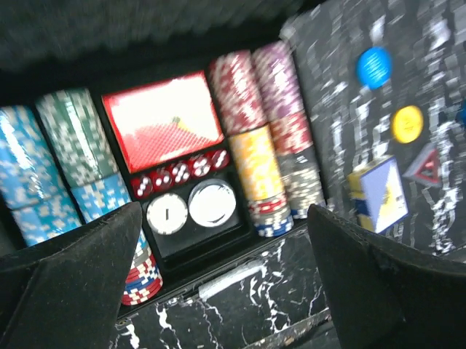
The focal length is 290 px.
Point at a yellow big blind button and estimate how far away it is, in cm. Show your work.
Location: (408, 120)
Endpoints: (407, 106), (407, 142)
Apparent size = 142 - 106 = 36 px
Physical size ≈ 5.1 cm
Depth = focal length * physical size / apparent size = 290 * 5.1 / 36 = 41.1 cm
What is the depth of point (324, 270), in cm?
12.5
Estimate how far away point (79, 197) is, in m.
0.22
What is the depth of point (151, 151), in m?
0.25
